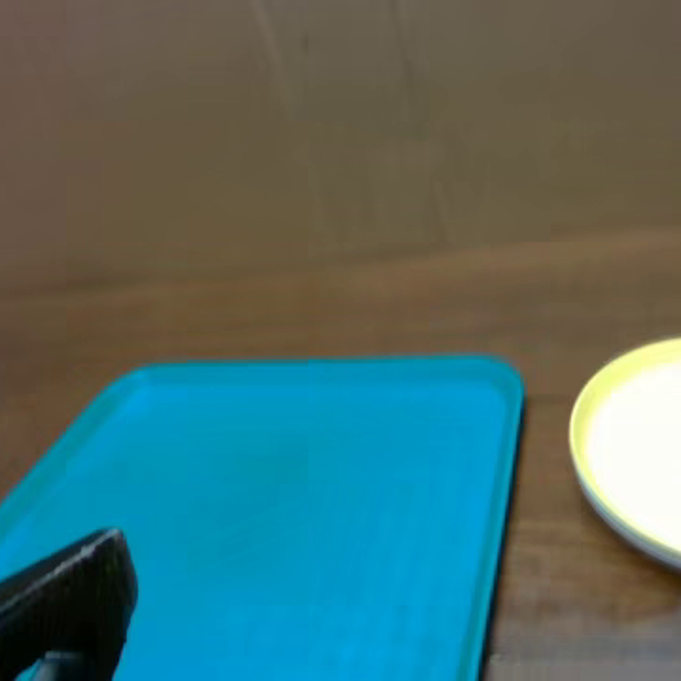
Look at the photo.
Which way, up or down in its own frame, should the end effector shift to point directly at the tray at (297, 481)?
down

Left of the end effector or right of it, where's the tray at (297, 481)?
left

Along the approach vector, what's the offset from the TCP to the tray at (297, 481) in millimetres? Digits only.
303

